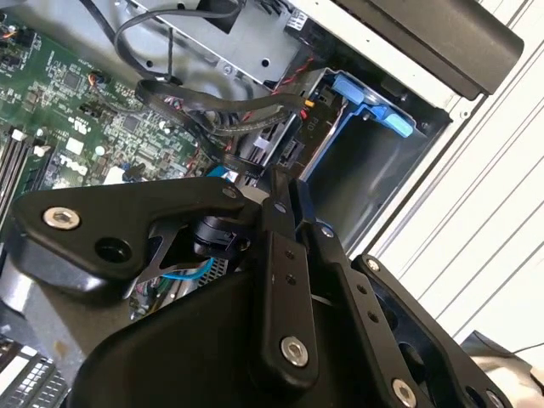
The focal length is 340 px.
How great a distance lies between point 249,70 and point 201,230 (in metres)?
0.149

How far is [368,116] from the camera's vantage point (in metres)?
0.209

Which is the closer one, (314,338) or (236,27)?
(314,338)

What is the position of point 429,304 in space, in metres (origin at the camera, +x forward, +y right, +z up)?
(0.405, 0.192, -0.124)

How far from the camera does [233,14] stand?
0.685 feet

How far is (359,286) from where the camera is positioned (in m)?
0.096

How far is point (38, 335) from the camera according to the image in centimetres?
6.9

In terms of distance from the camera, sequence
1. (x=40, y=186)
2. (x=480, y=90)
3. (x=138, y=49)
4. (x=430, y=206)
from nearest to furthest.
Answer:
(x=480, y=90) < (x=138, y=49) < (x=40, y=186) < (x=430, y=206)

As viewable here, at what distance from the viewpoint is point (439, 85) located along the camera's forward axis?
6.34 inches

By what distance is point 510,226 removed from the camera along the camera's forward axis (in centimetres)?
37.4

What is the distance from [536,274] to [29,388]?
0.640 m

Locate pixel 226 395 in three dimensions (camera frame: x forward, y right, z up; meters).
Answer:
(0.060, -0.008, -0.035)

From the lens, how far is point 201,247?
0.111 meters

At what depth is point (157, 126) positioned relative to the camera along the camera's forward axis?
30.8 centimetres

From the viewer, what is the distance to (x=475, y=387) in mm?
79

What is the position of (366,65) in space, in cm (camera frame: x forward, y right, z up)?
(17.3, 5.0, 7.1)

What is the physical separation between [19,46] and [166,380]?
1.117 feet

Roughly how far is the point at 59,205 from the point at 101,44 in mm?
282

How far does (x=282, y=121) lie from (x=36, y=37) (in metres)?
0.239

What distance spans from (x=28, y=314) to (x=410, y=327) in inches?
3.80

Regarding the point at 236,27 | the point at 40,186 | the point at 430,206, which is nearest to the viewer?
the point at 236,27

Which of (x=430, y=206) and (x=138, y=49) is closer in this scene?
(x=138, y=49)

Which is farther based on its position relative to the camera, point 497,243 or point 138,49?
point 497,243
